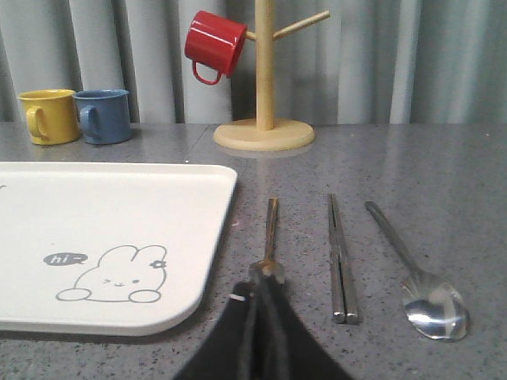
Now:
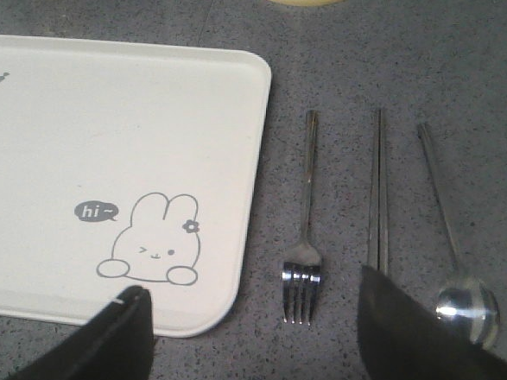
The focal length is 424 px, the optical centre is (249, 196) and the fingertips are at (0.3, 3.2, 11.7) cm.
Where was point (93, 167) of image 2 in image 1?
[69, 233]
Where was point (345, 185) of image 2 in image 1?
[306, 237]
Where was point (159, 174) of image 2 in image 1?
[131, 235]
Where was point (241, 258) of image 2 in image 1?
[205, 281]
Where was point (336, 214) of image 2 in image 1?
[299, 254]
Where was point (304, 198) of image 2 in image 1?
[267, 244]
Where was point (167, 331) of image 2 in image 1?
[122, 333]
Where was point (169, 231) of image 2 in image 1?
[136, 268]
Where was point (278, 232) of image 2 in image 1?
[244, 267]
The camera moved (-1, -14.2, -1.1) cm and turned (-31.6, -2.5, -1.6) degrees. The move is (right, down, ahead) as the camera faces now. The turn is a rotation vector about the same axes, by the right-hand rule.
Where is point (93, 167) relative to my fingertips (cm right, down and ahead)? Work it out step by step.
Same point in image 1: (69, 233)
Lens distortion: small
Without the rotation = (69, 233) rotated by (31.6, 2.5, 1.6) degrees = (74, -20)
Shift in y = -20 - 167 = -187 px
Pixels from centre = -20 - 196 = -216 px
Depth = (focal length * move down - pixels from centre * move ahead) / shift = (424 * (-14.2) - (-216) * (-1.1)) / (-187) = (-6020.8 - 237.6) / (-187) = -6258.4 / (-187) = 33.5 cm
Right of the camera = (x - centre x) * depth / focal length = (93 - 249) * 33.5 / 424 = -12.3 cm
Down from the camera = (y - centre y) * depth / focal length = (167 - 196) * 33.5 / 424 = -2.3 cm
From the fingertips = (right, down, depth) - fingertips = (-12.3, -2.3, 33.5) - (0.3, 3.2, 11.7) = (-12.6, -5.5, 21.8) cm
Would the fingertips close on that exact spot? no
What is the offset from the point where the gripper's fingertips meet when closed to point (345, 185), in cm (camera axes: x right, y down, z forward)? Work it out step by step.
Same point in image 1: (306, 237)
Lens distortion: small
Without the rotation = (306, 237) rotated by (31.6, 2.5, 1.6) degrees = (335, -10)
Shift in y = -10 - 185 = -195 px
Pixels from centre = -10 - 196 = -206 px
Depth = (focal length * move down - pixels from centre * move ahead) / shift = (424 * (-14.2) - (-206) * (-1.1)) / (-195) = (-6020.8 - 226.6) / (-195) = -6247.4 / (-195) = 32.0 cm
Right of the camera = (x - centre x) * depth / focal length = (345 - 249) * 32.0 / 424 = 7.2 cm
Down from the camera = (y - centre y) * depth / focal length = (185 - 196) * 32.0 / 424 = -0.8 cm
From the fingertips = (right, down, depth) - fingertips = (7.2, -0.8, 32.0) - (0.3, 3.2, 11.7) = (6.9, -4.0, 20.3) cm
Would the fingertips close on that exact spot? no
